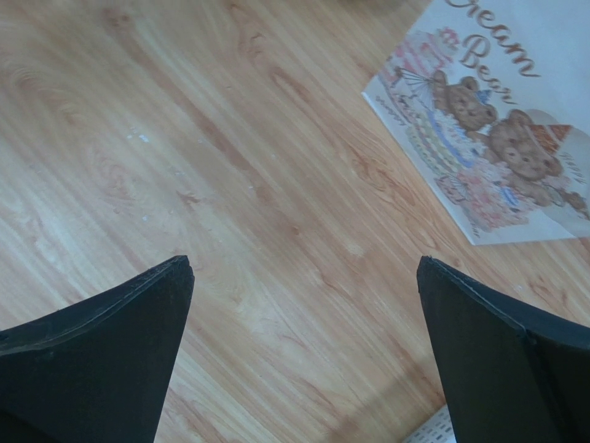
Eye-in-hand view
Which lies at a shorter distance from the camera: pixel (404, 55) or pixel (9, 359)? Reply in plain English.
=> Of pixel (404, 55) and pixel (9, 359), the lower depth value goes to pixel (9, 359).
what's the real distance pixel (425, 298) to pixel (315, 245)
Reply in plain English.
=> Taking depth into account, pixel (425, 298) and pixel (315, 245) are 10.8 inches apart.
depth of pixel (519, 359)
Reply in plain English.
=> From where the picture was taken, pixel (519, 359) is about 3.1 inches away.
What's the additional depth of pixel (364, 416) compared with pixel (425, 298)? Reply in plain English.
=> The range offset of pixel (364, 416) beyond pixel (425, 298) is 10.4 inches.
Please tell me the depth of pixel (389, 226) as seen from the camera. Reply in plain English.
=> From where the picture was taken, pixel (389, 226) is about 16.8 inches away.
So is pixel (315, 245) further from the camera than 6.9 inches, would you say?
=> Yes
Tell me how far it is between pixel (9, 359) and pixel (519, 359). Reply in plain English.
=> The vector from pixel (9, 359) to pixel (519, 359) has a length of 3.5 inches.
